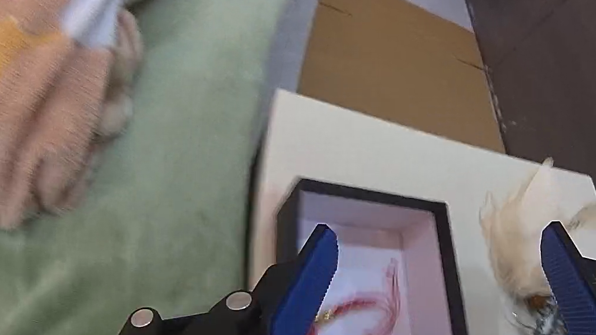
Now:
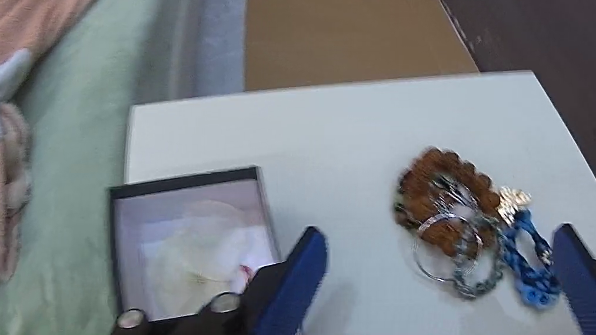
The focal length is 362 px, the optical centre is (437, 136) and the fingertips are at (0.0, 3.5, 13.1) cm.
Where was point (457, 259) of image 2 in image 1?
[539, 312]
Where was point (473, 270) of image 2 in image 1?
[541, 323]
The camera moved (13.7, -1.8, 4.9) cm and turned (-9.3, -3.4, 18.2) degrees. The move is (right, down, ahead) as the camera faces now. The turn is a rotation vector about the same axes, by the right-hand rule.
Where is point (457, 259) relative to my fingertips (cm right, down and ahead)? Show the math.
Same point in image 1: (539, 312)
Lens distortion: too large to triangulate
Depth by eye ≈ 26.1 cm
Right of the camera ≈ 1.5 cm
Down from the camera ≈ 9.3 cm
From the fingertips = (right, down, depth) − fingertips = (1.5, 9.3, 26.1) − (0.0, 3.5, 13.1) = (1.5, 5.8, 13.0) cm
Between the fingers? no
